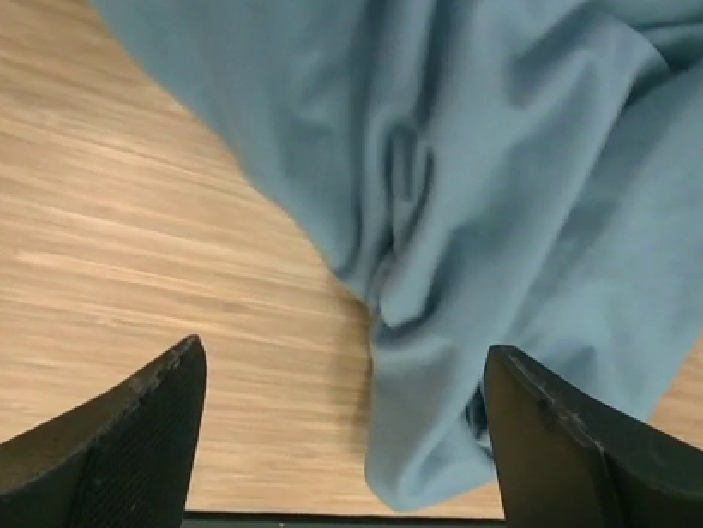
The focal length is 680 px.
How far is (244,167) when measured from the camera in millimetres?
237

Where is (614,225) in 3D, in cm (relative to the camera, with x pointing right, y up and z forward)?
(10.5, 1.5, 26.7)

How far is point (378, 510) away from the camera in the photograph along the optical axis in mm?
371

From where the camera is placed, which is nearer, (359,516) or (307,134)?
(307,134)

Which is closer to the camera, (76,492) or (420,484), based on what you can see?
(76,492)

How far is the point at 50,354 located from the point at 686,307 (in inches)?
10.59

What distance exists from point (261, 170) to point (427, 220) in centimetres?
6.0

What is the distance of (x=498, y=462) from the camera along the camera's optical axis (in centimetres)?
13.6

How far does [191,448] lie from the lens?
137mm

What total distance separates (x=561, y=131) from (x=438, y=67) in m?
0.050

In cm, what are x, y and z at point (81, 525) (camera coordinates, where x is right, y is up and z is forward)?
(-3.3, -3.2, 8.2)

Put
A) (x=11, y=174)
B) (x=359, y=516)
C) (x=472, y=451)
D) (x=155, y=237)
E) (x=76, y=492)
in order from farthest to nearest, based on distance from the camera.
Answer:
1. (x=359, y=516)
2. (x=472, y=451)
3. (x=155, y=237)
4. (x=11, y=174)
5. (x=76, y=492)

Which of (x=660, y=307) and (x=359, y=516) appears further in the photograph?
(x=359, y=516)

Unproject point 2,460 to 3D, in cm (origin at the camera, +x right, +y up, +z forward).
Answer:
(-4.4, -2.5, 8.4)

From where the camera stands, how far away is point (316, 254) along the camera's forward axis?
27.8cm

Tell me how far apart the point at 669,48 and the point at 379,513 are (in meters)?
0.273

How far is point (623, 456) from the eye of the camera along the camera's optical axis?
82 mm

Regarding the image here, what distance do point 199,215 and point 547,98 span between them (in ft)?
0.432

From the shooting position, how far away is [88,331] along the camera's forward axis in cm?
26.0

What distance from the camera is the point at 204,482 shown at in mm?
318

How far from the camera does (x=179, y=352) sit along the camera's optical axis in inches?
5.42

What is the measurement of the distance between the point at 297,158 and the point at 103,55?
2.76 inches

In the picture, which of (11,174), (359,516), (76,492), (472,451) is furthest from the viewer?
(359,516)
